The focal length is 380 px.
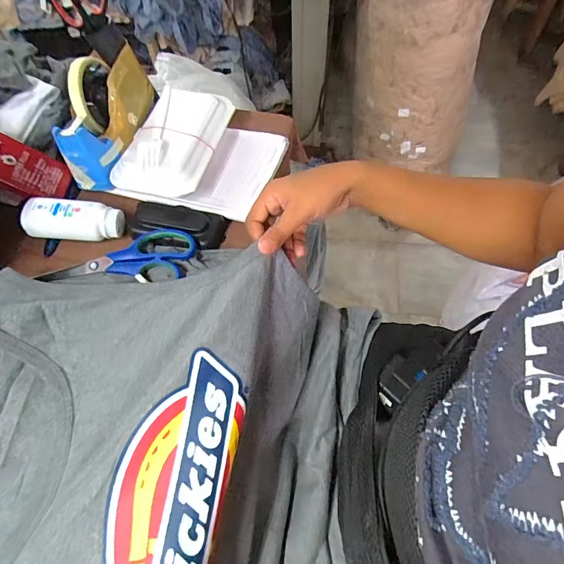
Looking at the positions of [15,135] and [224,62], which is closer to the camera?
[15,135]

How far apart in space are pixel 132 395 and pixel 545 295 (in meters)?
0.327

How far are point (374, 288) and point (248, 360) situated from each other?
1.096 metres

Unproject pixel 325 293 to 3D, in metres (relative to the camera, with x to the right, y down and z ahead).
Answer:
(0.162, 0.044, 1.406)

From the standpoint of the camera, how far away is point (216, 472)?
31.3 cm

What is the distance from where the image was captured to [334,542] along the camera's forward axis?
383 millimetres

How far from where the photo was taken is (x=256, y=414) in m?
0.404

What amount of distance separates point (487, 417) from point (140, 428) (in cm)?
26.6

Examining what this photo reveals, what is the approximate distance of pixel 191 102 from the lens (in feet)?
1.627

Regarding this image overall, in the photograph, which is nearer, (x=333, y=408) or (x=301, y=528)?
(x=301, y=528)

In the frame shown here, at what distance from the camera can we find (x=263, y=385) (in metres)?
0.410

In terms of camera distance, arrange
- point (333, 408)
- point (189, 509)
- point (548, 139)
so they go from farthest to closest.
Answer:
point (548, 139) → point (333, 408) → point (189, 509)

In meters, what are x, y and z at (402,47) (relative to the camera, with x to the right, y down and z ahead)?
(0.320, -0.623, 1.000)

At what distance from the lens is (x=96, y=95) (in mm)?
469

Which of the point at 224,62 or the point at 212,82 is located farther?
the point at 224,62

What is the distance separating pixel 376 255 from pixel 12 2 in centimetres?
166.8

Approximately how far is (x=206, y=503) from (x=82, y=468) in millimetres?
109

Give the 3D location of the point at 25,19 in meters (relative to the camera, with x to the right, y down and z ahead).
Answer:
(-1.009, -1.031, 1.480)

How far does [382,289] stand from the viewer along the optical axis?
4.534 ft

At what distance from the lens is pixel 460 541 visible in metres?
0.252

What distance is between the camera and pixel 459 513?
0.254 meters

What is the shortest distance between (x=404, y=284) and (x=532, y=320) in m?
1.190

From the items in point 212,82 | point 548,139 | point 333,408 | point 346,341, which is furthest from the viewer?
point 548,139
